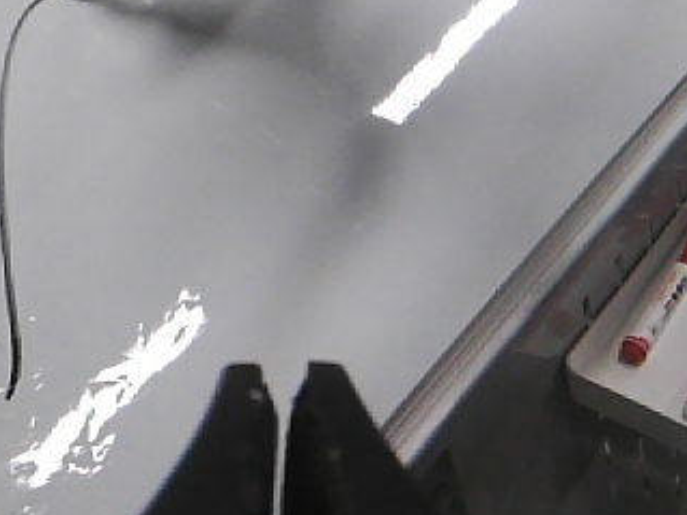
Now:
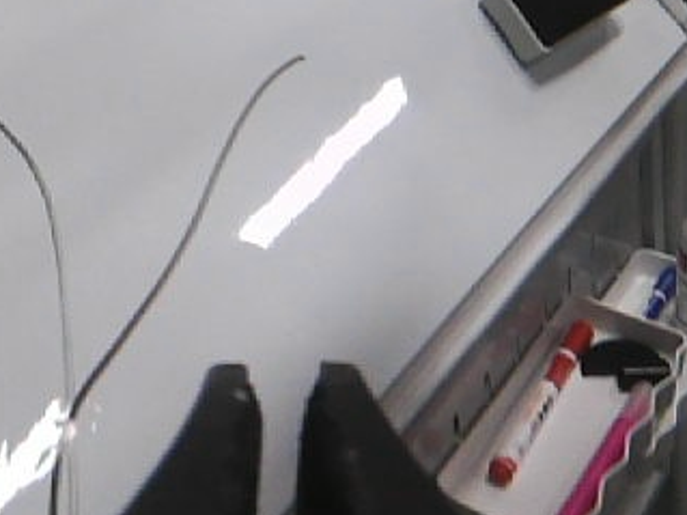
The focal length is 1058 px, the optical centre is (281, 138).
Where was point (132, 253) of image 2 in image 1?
[253, 142]
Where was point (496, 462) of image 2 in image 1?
[628, 342]
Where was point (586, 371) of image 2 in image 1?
out of view
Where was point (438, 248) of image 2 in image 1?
[564, 132]
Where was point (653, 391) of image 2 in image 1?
out of view
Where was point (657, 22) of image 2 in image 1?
out of view
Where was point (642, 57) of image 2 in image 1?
out of view
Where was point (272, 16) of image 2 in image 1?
out of view
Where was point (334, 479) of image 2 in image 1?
on the gripper
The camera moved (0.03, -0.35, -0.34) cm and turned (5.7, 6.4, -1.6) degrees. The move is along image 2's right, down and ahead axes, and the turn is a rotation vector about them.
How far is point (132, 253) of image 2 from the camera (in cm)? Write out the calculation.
Same point in image 1: (253, 142)
Lens distortion: small
With the camera's turn undone = (253, 142) rotated by (-5.7, -6.4, 1.6) degrees = (132, 246)
Disparity in y = 246 - 253 = -7 px, too small to triangulate
Estimated depth: about 45.6 cm
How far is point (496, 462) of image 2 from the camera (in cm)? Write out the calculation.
Same point in image 1: (628, 342)
Lens distortion: small
With the camera's turn undone = (628, 342) rotated by (-5.7, -6.4, 1.6) degrees = (501, 454)
Disparity in y = 454 - 462 = -8 px, too small to triangulate
Estimated depth: about 65.4 cm
